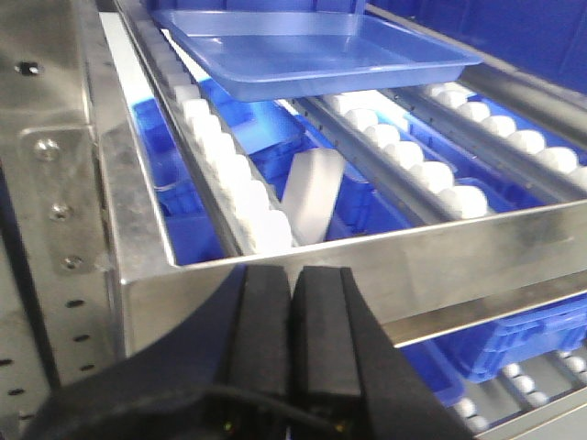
How far into the scene is the surface at (x=207, y=342), counting from the camera? Roughly is fine. Tell me briefly.
Roughly 79 mm from the viewpoint.
nearer the camera? the surface at (x=72, y=254) or the surface at (x=75, y=73)
Tell me briefly.
That would be the surface at (x=75, y=73).
need distance the surface at (x=72, y=254) to the surface at (x=37, y=391)
Roughly is fine. Tell me briefly.
I'd say 185 mm.
Distance of the surface at (x=413, y=239) relative to the surface at (x=555, y=122)? Roughly is fine. Tell me briefly.
It comes to 370 mm.
Which is farther away in this picture, the surface at (x=413, y=239) or the surface at (x=37, y=391)? Tell me briefly.
The more distant is the surface at (x=37, y=391).
Please give distance of the surface at (x=207, y=342) from the surface at (x=567, y=97). Roughly is fine. Tell me briefly.
I get 577 mm.
